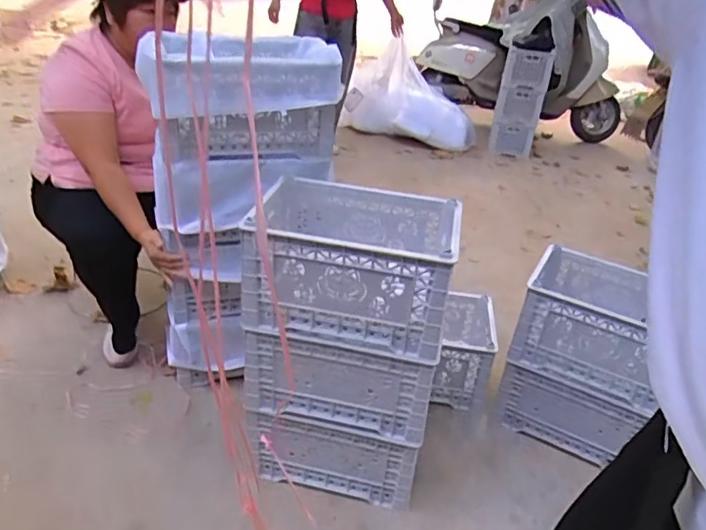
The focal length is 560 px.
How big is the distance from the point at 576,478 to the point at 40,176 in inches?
65.71

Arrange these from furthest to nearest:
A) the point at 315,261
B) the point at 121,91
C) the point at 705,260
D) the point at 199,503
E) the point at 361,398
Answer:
the point at 121,91 → the point at 199,503 → the point at 361,398 → the point at 315,261 → the point at 705,260

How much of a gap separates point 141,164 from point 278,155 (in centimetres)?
49.5

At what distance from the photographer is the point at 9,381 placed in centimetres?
153.3

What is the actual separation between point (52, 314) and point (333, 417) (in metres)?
1.147

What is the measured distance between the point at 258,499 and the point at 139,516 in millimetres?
277

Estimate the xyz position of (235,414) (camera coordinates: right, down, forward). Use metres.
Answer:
(-0.322, 0.410, 1.536)

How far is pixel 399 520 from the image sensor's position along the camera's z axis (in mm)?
1317

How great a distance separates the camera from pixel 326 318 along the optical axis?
1.123 meters

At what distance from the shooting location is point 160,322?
1783 mm

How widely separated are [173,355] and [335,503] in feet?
1.979

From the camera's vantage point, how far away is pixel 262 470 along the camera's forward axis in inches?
54.41

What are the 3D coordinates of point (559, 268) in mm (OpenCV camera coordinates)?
(572, 11, 1547)

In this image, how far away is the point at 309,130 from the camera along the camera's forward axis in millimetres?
1348

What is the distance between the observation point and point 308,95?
1.308 meters

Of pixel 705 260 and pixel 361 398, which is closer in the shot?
pixel 705 260

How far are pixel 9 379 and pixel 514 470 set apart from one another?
138.4 centimetres

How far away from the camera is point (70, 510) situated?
131.4 cm

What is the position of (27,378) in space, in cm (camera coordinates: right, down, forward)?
(-90.4, 31.6, 155.6)

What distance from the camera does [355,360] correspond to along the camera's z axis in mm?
1154

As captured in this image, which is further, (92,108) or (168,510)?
(92,108)

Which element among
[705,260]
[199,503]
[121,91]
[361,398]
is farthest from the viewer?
[121,91]

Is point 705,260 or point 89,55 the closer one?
point 705,260
